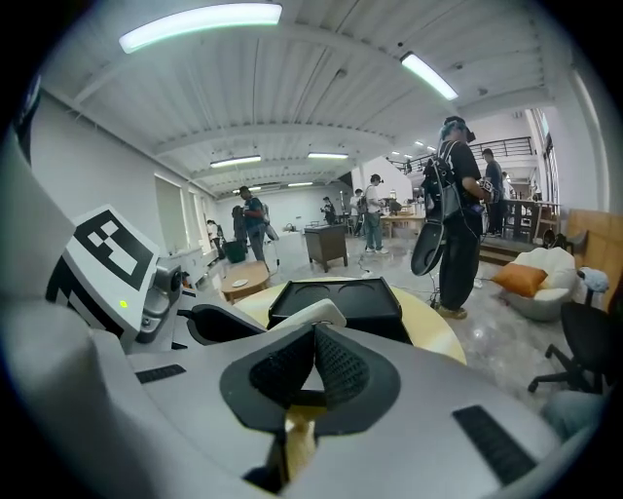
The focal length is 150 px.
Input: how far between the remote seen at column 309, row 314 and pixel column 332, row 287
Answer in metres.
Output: 0.23
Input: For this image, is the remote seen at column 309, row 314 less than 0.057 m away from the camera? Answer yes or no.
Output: No.
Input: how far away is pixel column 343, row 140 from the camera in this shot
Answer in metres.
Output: 3.34
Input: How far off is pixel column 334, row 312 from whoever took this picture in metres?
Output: 0.15
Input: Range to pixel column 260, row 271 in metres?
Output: 1.73
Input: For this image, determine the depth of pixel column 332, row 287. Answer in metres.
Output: 0.36
